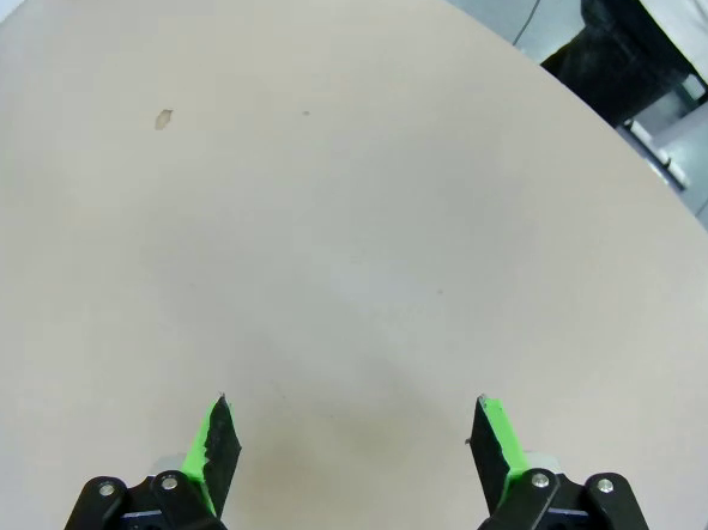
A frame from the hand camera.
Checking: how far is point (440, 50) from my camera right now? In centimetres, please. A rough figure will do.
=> Roughly 31 cm.
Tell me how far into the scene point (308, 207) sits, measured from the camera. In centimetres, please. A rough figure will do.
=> Maybe 27 cm.
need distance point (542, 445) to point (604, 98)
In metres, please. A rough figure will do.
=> Close to 0.60 m.
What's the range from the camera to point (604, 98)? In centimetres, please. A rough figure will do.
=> Looks like 60 cm.
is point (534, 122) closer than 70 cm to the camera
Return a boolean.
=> True
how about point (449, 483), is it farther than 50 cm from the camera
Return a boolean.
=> False
